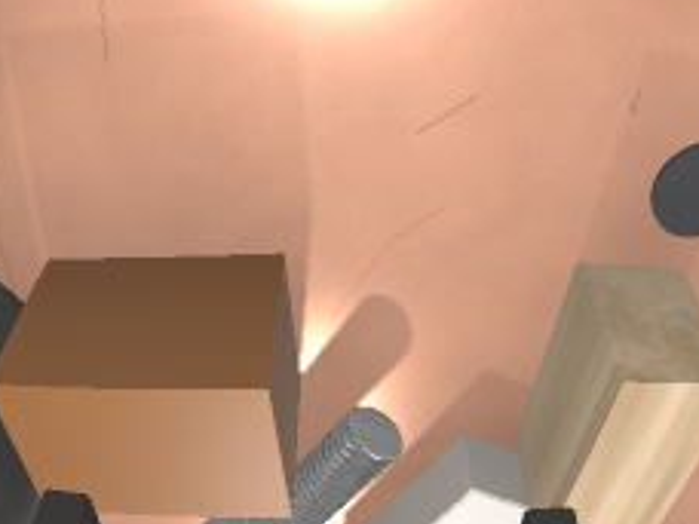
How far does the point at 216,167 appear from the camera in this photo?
0.509 feet

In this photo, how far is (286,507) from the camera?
15.5 cm

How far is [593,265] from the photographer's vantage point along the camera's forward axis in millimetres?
169

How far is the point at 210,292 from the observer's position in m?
0.157

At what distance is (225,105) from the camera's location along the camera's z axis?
0.147 m

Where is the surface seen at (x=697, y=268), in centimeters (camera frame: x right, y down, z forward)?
(8.1, 0.3, 17.1)

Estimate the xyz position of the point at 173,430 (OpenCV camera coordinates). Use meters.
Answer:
(-0.033, 0.032, 0.141)

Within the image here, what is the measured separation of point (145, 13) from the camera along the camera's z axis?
0.446 ft

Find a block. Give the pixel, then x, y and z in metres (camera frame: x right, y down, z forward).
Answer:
(157,384), at (-0.034, 0.022, 0.136)

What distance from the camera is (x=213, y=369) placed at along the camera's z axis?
13.9cm

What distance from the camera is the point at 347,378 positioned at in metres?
0.189
